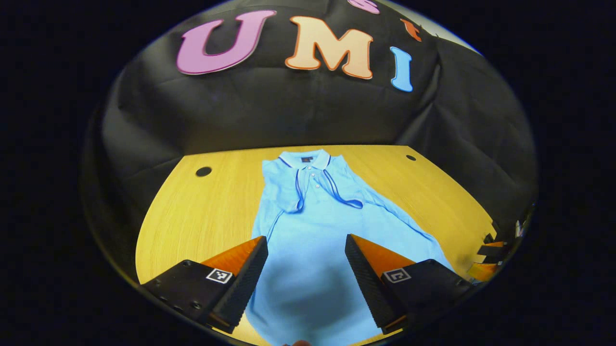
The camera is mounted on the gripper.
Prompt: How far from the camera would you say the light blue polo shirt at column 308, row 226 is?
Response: Approximately 261 millimetres.

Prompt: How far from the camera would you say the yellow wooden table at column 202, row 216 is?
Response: Approximately 247 millimetres.

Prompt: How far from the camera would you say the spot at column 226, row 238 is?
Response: Approximately 220 millimetres.

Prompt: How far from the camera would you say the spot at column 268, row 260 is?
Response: Approximately 199 millimetres.

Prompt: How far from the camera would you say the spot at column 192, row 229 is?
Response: Approximately 216 millimetres.

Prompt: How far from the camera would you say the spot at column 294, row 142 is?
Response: Approximately 528 millimetres.

